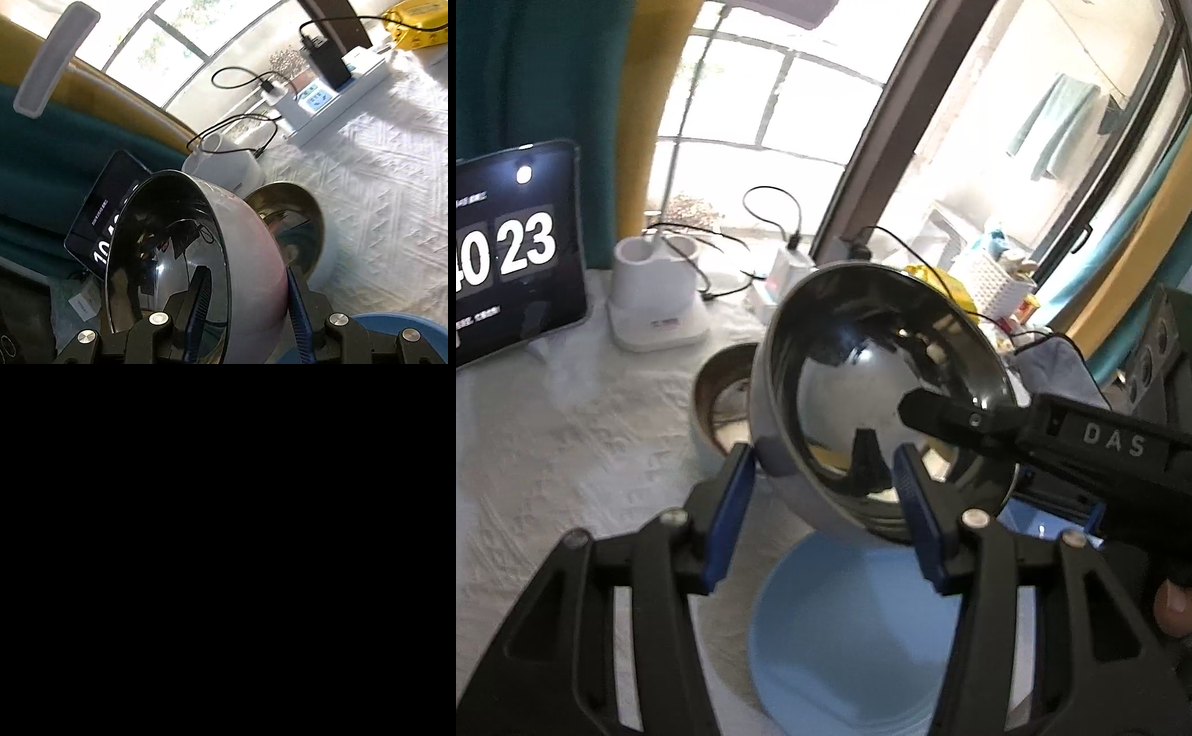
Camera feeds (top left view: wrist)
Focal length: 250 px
Query: I'd like the distance from the camera to the white-clothed worktop near column 411, row 186. I need it in inches.
Result: 7.7
Query: How far is pixel column 367, row 124 from where the picture was taken, in inches?
Result: 10.5
Query: When you look at this picture and think about how far things are from the camera, which would you say is nearer, pixel column 217, row 18 or pixel column 312, row 336?
Result: pixel column 312, row 336
Query: what's the real distance the white-clothed worktop near column 411, row 186 to pixel column 219, row 12
I need it in inches.
Result: 71.4
